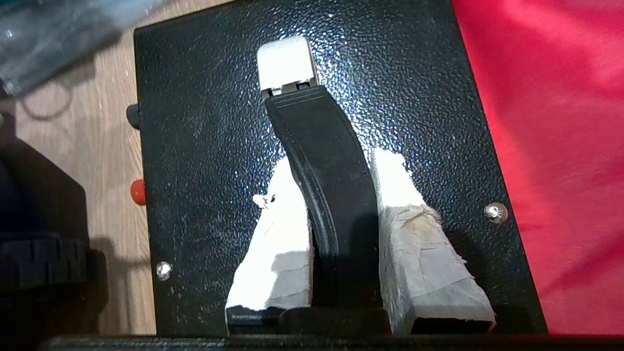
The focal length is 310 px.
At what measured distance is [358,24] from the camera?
0.14 meters

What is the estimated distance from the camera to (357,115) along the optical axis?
0.13 meters

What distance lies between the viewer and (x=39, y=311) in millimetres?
352

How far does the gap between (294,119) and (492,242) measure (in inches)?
3.37

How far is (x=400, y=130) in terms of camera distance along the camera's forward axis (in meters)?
0.13

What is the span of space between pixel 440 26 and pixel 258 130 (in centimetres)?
9.1

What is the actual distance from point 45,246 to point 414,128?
431 mm

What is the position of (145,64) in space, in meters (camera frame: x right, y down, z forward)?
(-0.080, -0.054, 0.149)

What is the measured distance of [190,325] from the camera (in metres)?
0.12

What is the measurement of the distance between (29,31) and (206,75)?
500 millimetres

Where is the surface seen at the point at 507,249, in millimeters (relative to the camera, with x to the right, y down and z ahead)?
(71, 27, 116)

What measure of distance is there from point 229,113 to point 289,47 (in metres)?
0.04

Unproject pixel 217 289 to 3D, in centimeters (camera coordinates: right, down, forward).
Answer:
(-3.8, 4.4, 12.5)

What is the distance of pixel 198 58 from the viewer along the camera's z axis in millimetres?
145

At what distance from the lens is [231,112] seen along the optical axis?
0.455 ft

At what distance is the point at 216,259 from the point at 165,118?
0.221ft

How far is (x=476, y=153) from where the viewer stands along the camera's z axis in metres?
0.12

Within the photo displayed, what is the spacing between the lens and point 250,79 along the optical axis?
0.14 metres
